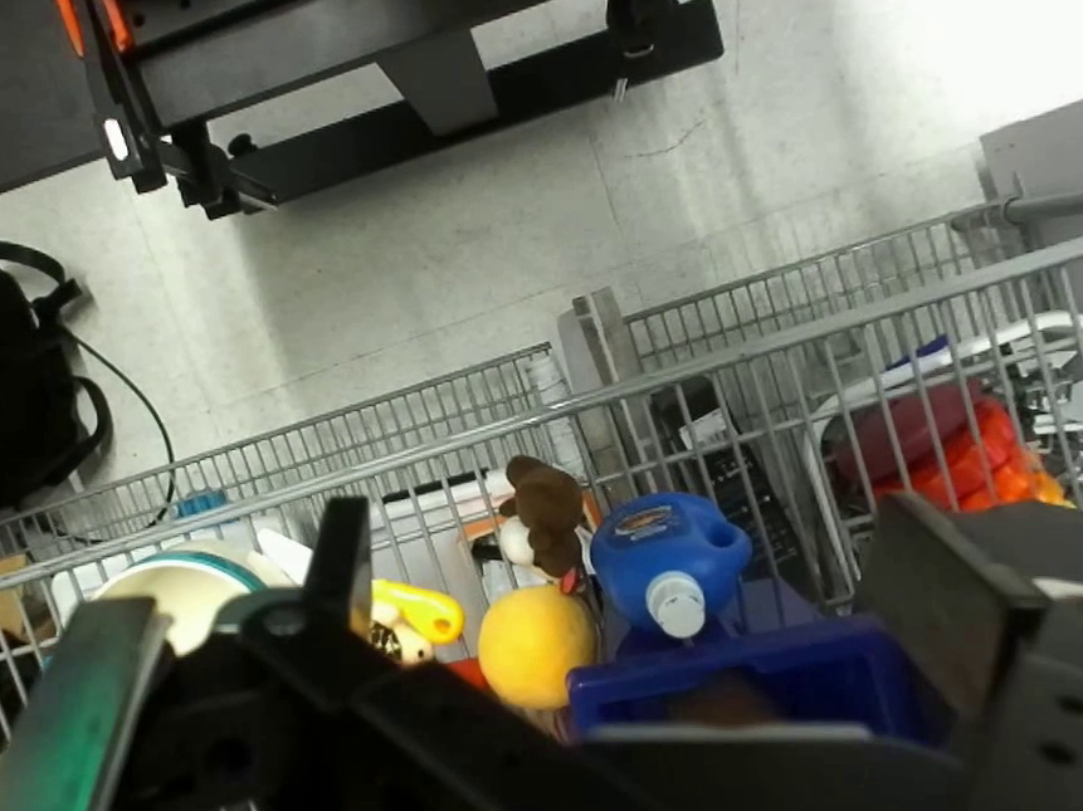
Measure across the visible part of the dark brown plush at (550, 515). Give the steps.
Real span ≈ 6.6 cm
Opposite edges: (512, 459), (581, 559)
Apparent span = √((581 − 512)² + (559 − 459)²) = 121 px
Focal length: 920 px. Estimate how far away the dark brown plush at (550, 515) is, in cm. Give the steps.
Depth = focal length × real span / apparent span = 920 × 6.6 / 121 = 50.2 cm
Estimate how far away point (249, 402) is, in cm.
127.8
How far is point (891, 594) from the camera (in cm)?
15.4
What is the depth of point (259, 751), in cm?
11.5
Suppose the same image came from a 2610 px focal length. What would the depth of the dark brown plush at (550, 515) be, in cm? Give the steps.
Depth = focal length × real span / apparent span = 2610 × 6.6 / 121 = 142.4 cm
